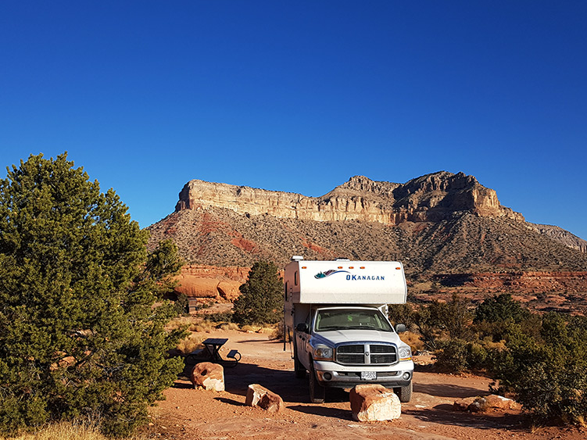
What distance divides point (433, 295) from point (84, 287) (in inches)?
2133

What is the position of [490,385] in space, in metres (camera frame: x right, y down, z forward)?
(4.18, 3.52, 10.72)

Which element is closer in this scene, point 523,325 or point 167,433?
point 167,433

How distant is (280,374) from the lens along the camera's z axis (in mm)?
14567

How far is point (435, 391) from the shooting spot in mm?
12222

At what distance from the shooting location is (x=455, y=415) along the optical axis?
954cm

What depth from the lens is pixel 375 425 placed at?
839cm

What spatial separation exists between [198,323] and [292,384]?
19.6m

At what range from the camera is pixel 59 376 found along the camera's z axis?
256 inches

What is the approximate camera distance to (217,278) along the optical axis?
55.0 metres

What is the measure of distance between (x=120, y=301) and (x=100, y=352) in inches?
35.2

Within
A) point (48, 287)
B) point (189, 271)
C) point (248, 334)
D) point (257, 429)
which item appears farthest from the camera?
point (189, 271)

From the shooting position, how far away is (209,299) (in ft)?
166

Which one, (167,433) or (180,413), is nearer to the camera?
(167,433)

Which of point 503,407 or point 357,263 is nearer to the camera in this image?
point 503,407

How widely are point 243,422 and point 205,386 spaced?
10.7 ft

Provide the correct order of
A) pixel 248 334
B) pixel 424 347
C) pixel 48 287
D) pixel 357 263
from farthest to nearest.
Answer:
pixel 248 334 > pixel 424 347 > pixel 357 263 > pixel 48 287

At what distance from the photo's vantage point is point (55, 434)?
6259 millimetres

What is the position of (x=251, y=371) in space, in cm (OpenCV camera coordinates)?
(-129, 459, 1496)

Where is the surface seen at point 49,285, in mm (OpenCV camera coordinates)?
(-3352, 903, 6636)

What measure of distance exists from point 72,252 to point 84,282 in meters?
0.60

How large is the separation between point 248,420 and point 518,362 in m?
5.54

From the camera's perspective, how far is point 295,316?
1318cm
